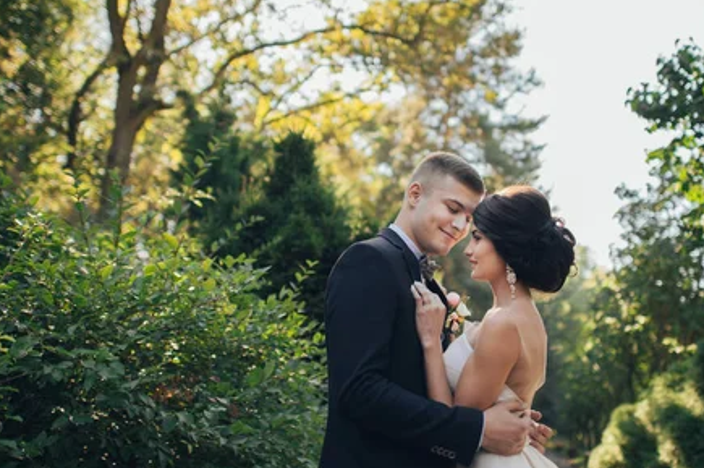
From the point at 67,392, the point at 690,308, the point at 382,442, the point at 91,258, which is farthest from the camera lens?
the point at 690,308

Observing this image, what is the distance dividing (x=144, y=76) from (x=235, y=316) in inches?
612

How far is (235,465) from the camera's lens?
14.6ft

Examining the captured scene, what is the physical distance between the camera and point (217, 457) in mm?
4356

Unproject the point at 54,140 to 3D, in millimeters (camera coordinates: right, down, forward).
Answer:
(-8389, -2653, 21549)

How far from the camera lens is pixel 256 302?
19.5ft

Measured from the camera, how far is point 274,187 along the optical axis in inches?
410

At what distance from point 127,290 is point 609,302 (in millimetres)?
28828

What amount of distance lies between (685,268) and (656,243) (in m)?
1.34

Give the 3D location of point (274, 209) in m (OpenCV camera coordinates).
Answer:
(-1.00, -0.31, 9.80)

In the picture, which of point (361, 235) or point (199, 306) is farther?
point (361, 235)

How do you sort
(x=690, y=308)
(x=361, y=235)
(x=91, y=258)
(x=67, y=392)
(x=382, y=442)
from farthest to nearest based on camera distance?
(x=690, y=308)
(x=361, y=235)
(x=91, y=258)
(x=67, y=392)
(x=382, y=442)

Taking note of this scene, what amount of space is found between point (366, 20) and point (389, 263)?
1970 cm

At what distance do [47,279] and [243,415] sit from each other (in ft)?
4.67

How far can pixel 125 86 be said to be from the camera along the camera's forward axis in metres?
18.6

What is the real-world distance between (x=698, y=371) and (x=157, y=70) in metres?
14.8

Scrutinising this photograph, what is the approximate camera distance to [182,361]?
14.8ft

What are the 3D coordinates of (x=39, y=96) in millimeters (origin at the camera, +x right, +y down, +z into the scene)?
(-8242, -3638, 20141)

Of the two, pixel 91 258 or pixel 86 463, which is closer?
pixel 86 463

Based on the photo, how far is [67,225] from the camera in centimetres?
496

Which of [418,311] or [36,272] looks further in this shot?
[36,272]

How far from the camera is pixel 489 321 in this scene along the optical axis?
3289 mm

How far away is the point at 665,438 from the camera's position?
1710cm
